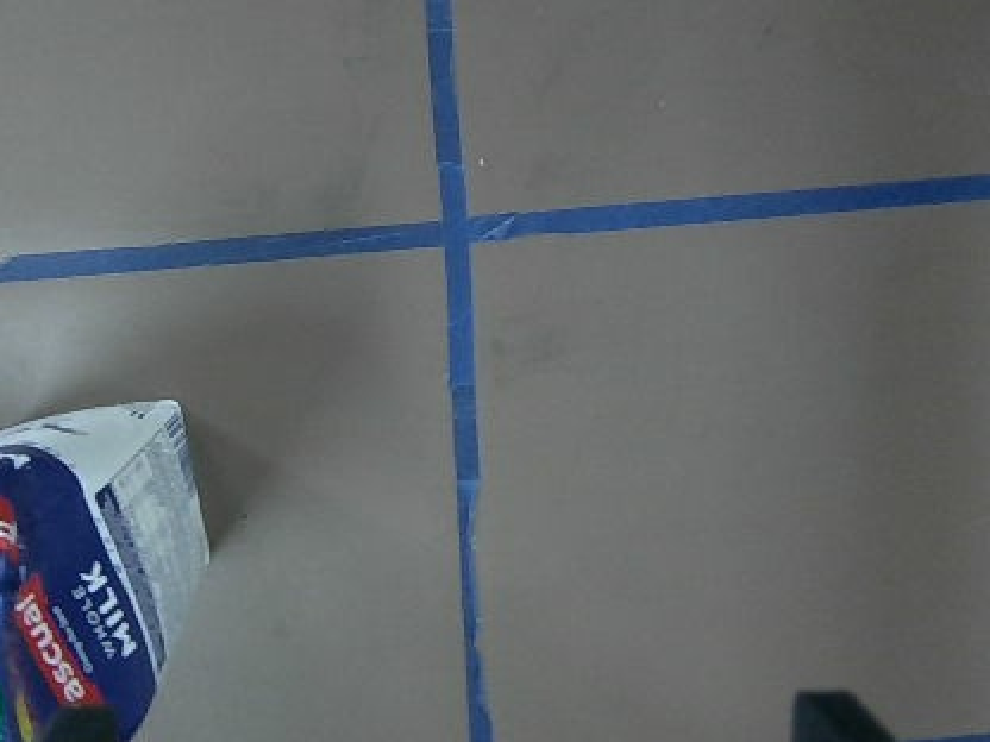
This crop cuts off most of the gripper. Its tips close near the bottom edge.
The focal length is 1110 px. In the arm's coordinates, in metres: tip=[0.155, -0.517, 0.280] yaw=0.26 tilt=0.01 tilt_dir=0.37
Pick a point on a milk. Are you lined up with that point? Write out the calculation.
Milk: at (17, 612)
Going straight down, the gripper lands at: (393, 391)
Error right in the picture ≈ -0.097 m
Error up in the picture ≈ -0.024 m
Picture right, in the arm's axes = (cos(yaw), sin(yaw)) = (cos(0.26), sin(0.26)) = (0.966, 0.257)
Picture up, in the arm's axes = (-sin(yaw), cos(yaw)) = (-0.257, 0.966)
Move = error right × picture right + error up × picture up = -0.097 × (0.966, 0.257) + (-0.024) × (-0.257, 0.966) = (-0.088, -0.048) m
Goal = tip + move = (0.155, -0.517) + (-0.088, -0.048) = (0.067, -0.565) m
Distance to move = √((-0.088)² + (-0.048)²) = 0.100 m
Lined up (within 0.02 m)? 0.100 ≥ 0.02, so no
